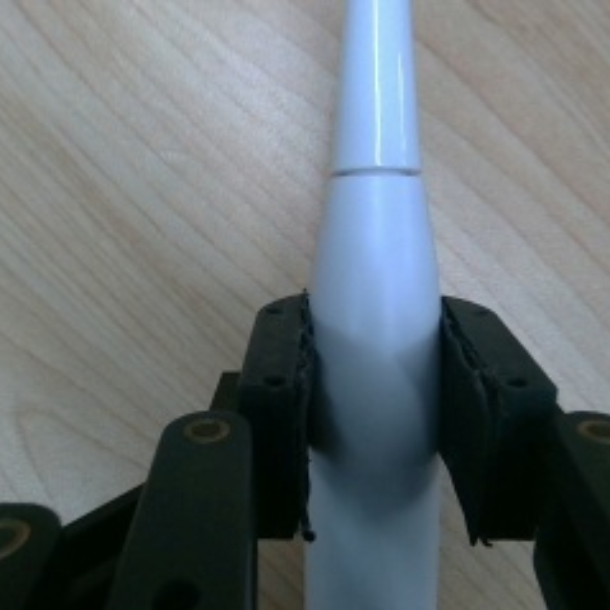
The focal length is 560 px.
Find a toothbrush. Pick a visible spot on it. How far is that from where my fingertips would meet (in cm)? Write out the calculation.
Where the fingertips would meet: at (369, 338), depth ~ 11.2 cm
Toothbrush: at (373, 504), depth ~ 9.1 cm
Ahead = object depth - fingertip depth = 9.1 - 11.2 = -2.1 cm
Right of the fingertips ~ -0.1 cm
Down from the fingertips ~ 2.6 cm
Straight-line distance = sqrt(ahead**2 + right**2 + down**2) = sqrt((-2.1)**2 + (-0.1)**2 + 2.6**2) = 3.3 cm
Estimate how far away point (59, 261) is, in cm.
11.7
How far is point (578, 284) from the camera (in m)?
0.122
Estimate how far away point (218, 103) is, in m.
0.117
